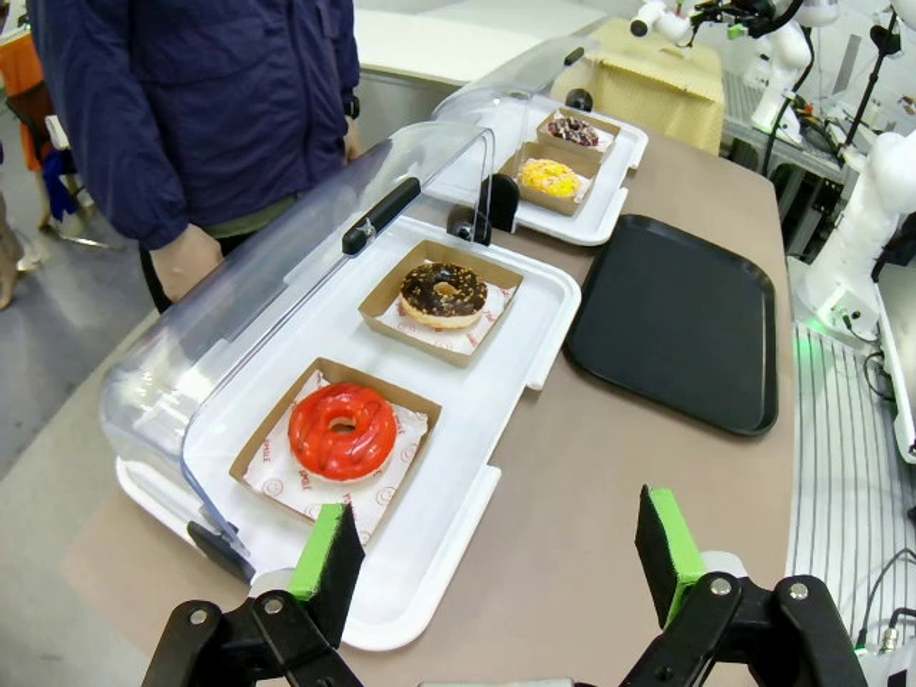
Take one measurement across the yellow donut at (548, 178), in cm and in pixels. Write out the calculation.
Real size ~ 9.2 cm
Opposite edges: (521, 167), (580, 187)
Size in the image = sqrt((580 - 521)**2 + (187 - 167)**2) = 62 px
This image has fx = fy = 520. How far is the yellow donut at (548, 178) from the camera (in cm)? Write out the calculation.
Depth = focal length * real size / size in the image = 520 * 9.2 / 62 = 77.2 cm
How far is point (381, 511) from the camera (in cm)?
40.4
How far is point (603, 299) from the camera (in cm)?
61.2
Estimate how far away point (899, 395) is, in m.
0.663
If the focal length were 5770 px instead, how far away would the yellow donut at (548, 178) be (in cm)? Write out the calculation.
Depth = focal length * real size / size in the image = 5770 * 9.2 / 62 = 856.2 cm
